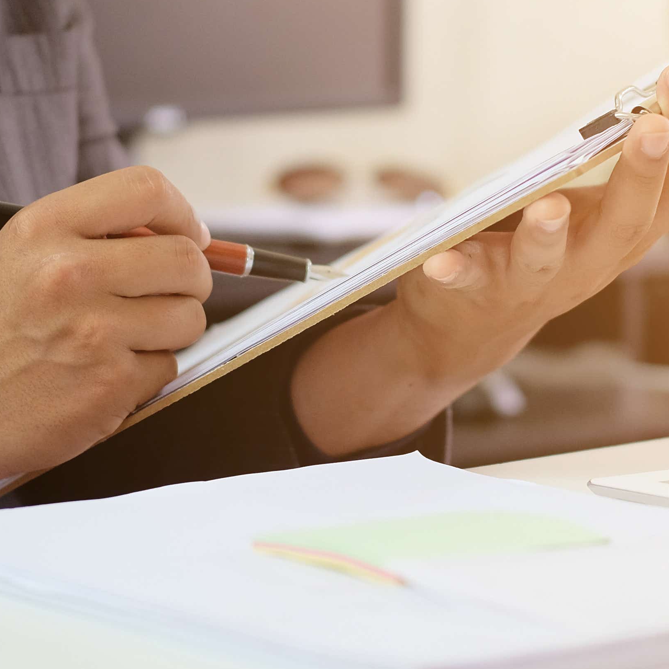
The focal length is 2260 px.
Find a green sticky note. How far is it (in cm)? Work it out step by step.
Position in the image: (435, 535)
Endpoints: (258, 545), (600, 535)
Size in the image = √((600 − 258)² + (545 − 535)²) = 342 px
Real size ≈ 8.6 cm
Depth = focal length × real size / size in the image = 2260 × 8.6 / 342 = 56.8 cm
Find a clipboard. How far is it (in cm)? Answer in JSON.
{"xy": [443, 235], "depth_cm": 66.4}
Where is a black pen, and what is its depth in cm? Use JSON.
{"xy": [219, 253], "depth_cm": 79.8}
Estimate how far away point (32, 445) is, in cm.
76.8
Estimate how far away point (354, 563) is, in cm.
54.1
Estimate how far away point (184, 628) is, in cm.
53.2
